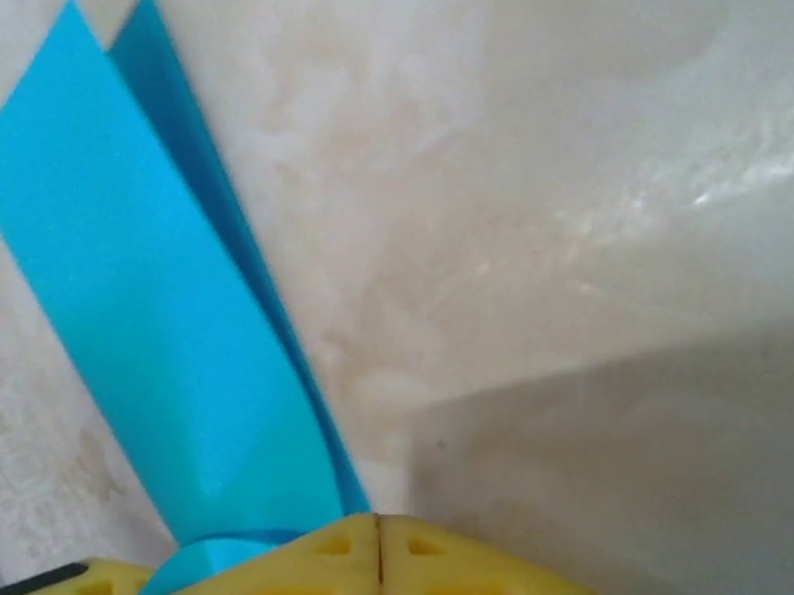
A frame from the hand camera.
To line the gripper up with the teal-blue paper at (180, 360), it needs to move 0.04 meters left.
